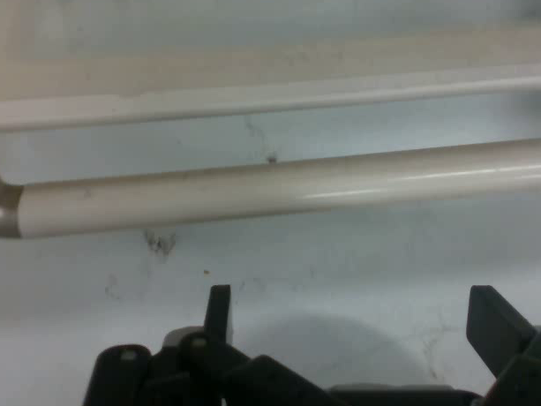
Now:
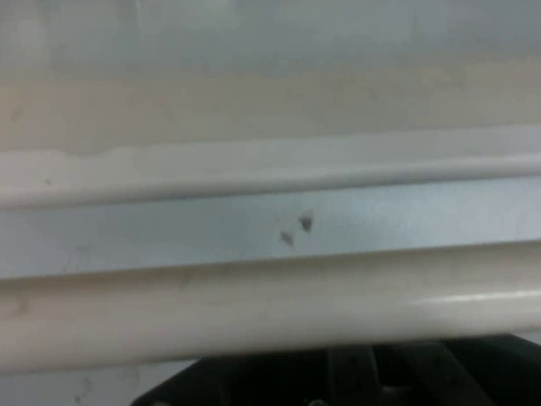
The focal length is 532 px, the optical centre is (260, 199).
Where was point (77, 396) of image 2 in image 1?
[107, 288]
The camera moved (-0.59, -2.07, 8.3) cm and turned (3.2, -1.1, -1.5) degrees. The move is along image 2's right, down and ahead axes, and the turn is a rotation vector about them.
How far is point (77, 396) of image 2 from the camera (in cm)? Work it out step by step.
Same point in image 1: (107, 288)
Lens distortion: small
With the camera's turn undone = (107, 288) rotated by (-3.2, 1.1, 1.5) degrees = (114, 314)
Shift in y = 314 − 396 = -82 px
Pixels from centre = 314 − 199 = 115 px
Depth = (focal length × move down − pixels from centre × move ahead) / shift = (532 × (-2.07) − 115 × 8.3) / (-82) = (-1101.24 − 954.5) / (-82) = -2055.74 / (-82) = 25.1 cm
